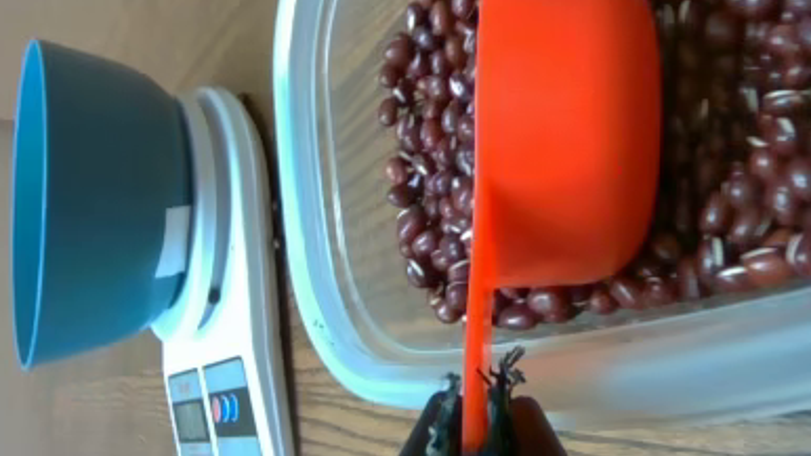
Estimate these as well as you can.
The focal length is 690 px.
- hey which is nearer the gripper tips, the white scale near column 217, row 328 or the orange scoop?
- The orange scoop.
